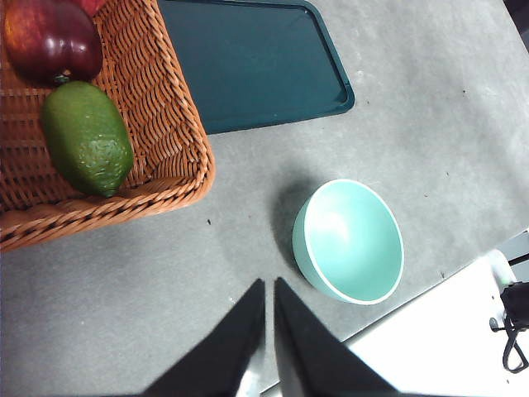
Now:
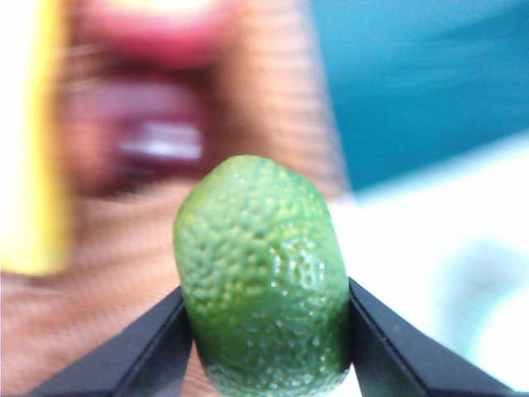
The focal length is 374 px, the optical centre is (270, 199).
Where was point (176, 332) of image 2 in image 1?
on the gripper
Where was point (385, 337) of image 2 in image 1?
on the gripper
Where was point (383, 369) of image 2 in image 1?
on the gripper
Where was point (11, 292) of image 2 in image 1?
out of view
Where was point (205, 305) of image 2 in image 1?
moved
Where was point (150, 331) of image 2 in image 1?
on the gripper
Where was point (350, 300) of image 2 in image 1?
on the gripper
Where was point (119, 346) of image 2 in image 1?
on the gripper
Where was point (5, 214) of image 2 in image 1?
out of view
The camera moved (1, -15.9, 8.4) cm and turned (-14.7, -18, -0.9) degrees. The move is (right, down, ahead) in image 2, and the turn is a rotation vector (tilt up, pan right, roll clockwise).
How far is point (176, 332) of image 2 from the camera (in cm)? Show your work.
Match in image 1: it moves with the camera, so can't triangulate
Estimated depth ≈ 9.8 cm
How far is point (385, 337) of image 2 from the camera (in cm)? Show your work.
Match in image 1: it moves with the camera, so can't triangulate
Estimated depth ≈ 8.5 cm
